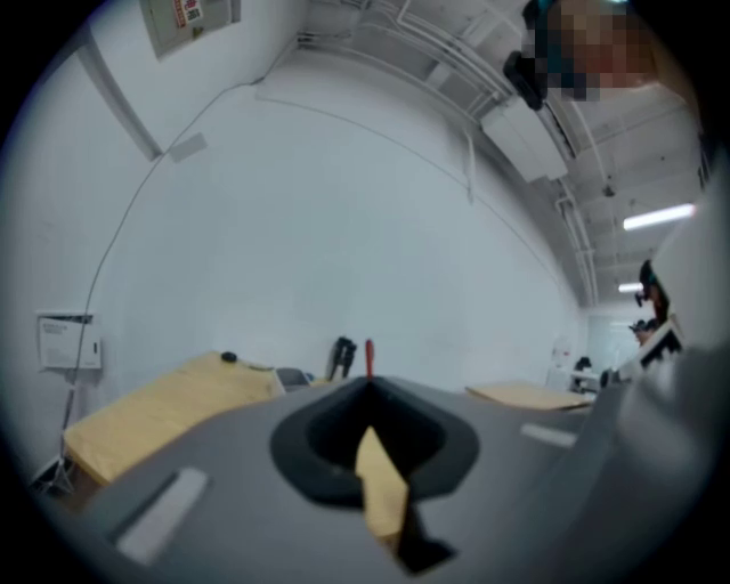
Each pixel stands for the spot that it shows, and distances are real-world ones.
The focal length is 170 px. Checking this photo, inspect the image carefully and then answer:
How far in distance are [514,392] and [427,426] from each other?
4.402 ft

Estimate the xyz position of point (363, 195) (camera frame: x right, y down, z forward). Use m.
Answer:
(-0.017, -0.475, 0.777)

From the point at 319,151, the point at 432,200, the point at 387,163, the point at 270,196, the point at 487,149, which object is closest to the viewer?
the point at 270,196

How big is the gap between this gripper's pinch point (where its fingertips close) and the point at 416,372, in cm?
83.3

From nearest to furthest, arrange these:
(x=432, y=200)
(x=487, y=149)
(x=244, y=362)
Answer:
(x=244, y=362), (x=432, y=200), (x=487, y=149)

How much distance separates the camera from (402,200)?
85.5 centimetres

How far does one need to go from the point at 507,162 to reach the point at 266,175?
252.2 cm

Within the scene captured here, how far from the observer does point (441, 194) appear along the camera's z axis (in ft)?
3.19

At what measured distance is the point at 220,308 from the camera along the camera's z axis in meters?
0.54

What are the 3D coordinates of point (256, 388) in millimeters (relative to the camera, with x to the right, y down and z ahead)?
(-329, 286, 421)

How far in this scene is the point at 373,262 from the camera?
772 mm

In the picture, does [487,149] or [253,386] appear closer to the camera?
[253,386]

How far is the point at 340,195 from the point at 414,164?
576 mm

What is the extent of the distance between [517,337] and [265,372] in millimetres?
1830

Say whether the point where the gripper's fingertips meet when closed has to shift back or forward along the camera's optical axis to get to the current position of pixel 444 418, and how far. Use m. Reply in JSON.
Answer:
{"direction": "back", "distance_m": 0.060}

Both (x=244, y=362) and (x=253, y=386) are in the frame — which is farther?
(x=244, y=362)

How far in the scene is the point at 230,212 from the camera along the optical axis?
568 mm

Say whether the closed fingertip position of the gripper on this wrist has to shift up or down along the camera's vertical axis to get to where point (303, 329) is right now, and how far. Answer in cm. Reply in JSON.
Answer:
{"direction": "down", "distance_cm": 9.3}

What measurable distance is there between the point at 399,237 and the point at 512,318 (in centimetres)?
122.2

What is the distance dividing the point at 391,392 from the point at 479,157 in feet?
7.08

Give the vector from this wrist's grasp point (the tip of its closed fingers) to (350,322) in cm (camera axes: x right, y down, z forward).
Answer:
(-7.5, 7.3, 60.8)

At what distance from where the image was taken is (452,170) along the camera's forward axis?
1029 mm

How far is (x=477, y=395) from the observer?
2.532ft

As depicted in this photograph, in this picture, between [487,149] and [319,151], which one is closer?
[319,151]

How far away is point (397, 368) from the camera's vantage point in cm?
78.1

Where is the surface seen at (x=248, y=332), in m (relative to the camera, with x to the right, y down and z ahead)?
(-0.455, 0.155, 0.576)

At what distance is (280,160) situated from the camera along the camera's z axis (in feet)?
2.11
